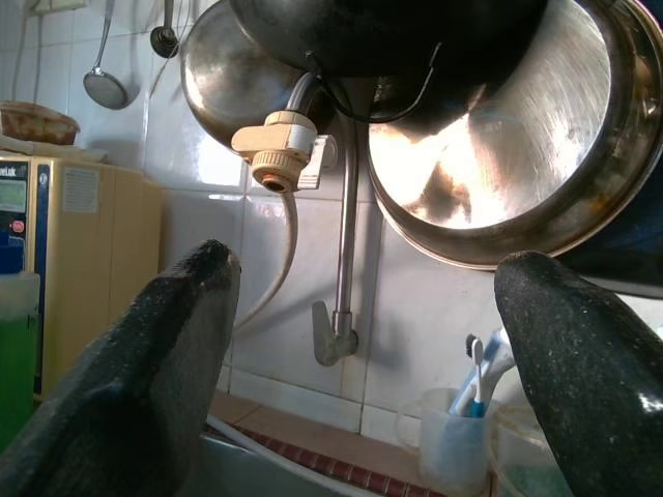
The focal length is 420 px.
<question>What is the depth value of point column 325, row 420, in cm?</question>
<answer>51.1 centimeters.</answer>
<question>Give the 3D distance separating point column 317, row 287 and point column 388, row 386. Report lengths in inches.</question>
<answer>5.7 inches.</answer>
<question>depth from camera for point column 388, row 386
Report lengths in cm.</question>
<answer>48.3 centimeters.</answer>
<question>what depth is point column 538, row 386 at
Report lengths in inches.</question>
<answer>3.2 inches.</answer>
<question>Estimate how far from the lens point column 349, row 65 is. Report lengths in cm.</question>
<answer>33.8 centimeters.</answer>
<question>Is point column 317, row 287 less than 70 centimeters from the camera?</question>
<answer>Yes.</answer>
